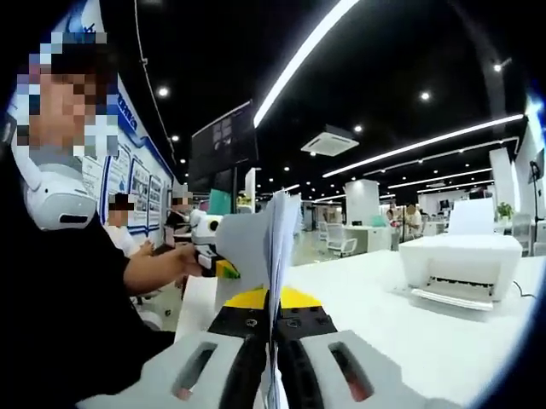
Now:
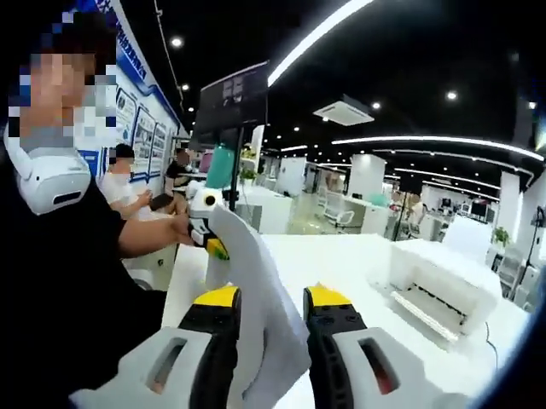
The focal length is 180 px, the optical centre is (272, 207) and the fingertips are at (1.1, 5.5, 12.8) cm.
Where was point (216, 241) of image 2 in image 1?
[224, 262]
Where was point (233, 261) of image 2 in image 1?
[243, 278]
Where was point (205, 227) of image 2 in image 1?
[211, 251]
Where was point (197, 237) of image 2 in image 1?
[205, 261]
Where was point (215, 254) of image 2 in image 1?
[224, 275]
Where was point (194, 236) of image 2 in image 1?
[202, 260]
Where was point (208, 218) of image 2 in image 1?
[214, 243]
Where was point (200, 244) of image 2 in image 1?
[209, 269]
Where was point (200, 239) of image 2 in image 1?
[207, 262]
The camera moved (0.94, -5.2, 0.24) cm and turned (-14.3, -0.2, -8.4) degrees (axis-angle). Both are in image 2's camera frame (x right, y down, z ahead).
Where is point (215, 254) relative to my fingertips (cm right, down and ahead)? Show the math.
Match in image 1: (224, 275)
Lens distortion: small
With the camera's turn undone = (224, 275) rotated by (14.3, 0.2, 8.4) degrees = (222, 220)
Disparity in y = 220 − 254 = -34 px
Pixels from centre = 220 − 207 = 13 px
Depth = (focal length × move down − pixels from centre × move ahead) ÷ disparity = (180 × (-5.2) − 13 × 0.24) ÷ (-34) = (-936 − 3.12) ÷ (-34) = -939.12 ÷ (-34) = 27.6 cm
Right of the camera ≈ -9.2 cm
Down from the camera ≈ 7.6 cm
From the fingertips = (right, down, depth) − fingertips = (-9.2, 7.6, 27.6) − (1.1, 5.5, 12.8) = (-10.3, 2.1, 14.8) cm
If I closed now, would that point be between the fingertips? no
